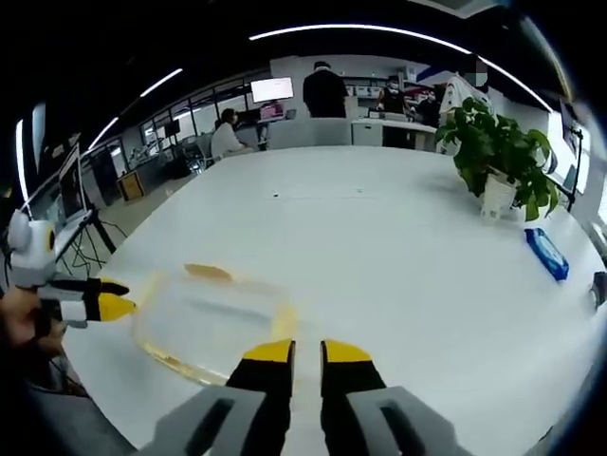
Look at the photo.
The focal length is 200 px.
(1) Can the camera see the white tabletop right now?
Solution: yes
